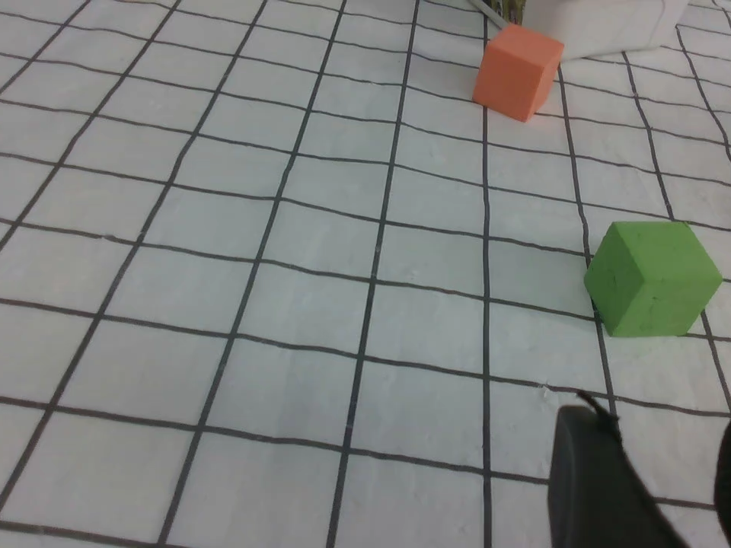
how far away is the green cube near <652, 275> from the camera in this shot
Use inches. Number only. 10.6
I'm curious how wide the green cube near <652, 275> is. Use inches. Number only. 2.3
